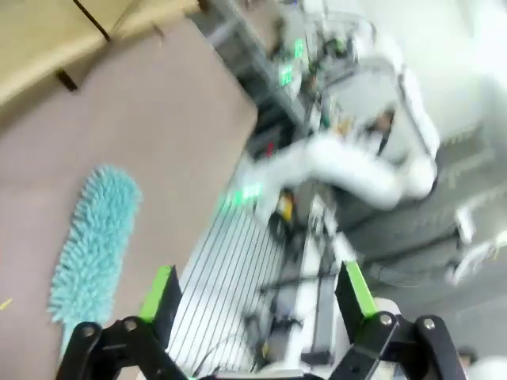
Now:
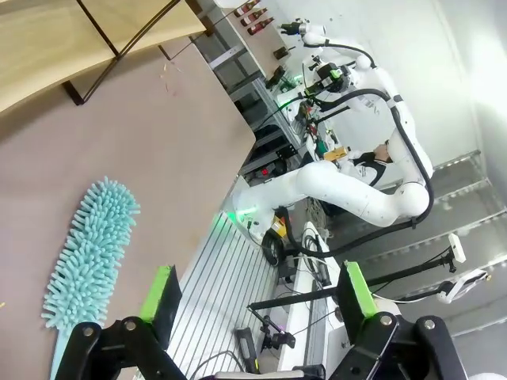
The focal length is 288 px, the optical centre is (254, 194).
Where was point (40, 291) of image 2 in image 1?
[46, 285]
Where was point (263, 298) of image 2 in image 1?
[271, 278]
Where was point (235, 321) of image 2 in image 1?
[244, 304]
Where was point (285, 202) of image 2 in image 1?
[291, 179]
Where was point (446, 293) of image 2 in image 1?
[453, 269]
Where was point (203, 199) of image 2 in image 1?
[207, 181]
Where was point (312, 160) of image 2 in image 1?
[317, 132]
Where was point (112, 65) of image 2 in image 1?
[104, 47]
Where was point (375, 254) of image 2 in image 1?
[382, 229]
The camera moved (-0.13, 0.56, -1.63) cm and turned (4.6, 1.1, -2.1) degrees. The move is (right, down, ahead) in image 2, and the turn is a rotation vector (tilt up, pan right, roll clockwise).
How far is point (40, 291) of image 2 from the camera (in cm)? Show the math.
In image 1: (46, 285)
Lens distortion: too large to triangulate
Depth ≈ 34.3 cm
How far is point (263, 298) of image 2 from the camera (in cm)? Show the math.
In image 1: (271, 278)
Lens distortion: small
Without the rotation = (271, 278) rotated by (-4.6, -1.1, 2.1) degrees = (262, 304)
Parallax in y = 304 - 298 = 6 px, too small to triangulate
Depth ≈ 106.6 cm
